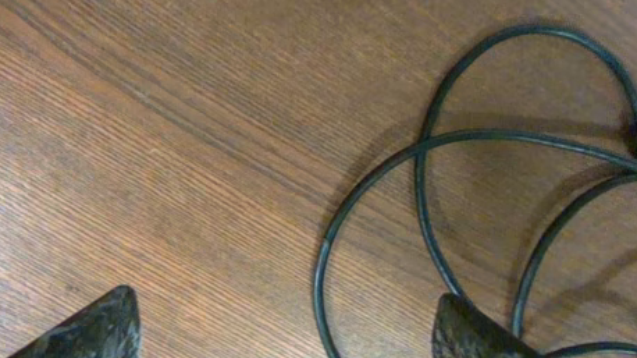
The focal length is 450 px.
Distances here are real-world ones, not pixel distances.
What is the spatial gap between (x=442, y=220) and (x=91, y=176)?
18.6cm

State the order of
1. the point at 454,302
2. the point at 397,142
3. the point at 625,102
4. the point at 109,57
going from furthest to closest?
the point at 625,102, the point at 397,142, the point at 109,57, the point at 454,302

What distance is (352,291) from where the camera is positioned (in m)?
0.247

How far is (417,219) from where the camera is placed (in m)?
0.250

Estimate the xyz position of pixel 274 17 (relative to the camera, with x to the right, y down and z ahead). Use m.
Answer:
(-0.023, -0.084, 0.229)

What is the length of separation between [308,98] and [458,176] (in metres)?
0.093

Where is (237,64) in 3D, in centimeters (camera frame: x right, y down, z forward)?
(-4.2, -5.9, 22.7)

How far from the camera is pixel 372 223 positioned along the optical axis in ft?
0.806

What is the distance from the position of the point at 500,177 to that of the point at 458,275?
5.9 centimetres

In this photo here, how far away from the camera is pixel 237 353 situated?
0.782ft

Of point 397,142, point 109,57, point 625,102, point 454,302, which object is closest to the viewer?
point 454,302

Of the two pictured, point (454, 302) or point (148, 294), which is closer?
point (454, 302)

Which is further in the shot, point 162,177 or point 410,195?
point 410,195

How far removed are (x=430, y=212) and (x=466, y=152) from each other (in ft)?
0.127

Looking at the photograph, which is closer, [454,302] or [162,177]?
[454,302]

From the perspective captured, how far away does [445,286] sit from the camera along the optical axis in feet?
0.839

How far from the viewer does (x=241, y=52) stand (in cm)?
22.7

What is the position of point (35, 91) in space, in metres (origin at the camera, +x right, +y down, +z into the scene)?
(-0.139, -0.043, 0.211)

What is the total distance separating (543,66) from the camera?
0.842 ft

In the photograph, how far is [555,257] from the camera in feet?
0.874

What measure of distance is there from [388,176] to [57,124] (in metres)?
0.171

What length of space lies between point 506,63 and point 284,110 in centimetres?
12.7

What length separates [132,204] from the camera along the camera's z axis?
22.3cm
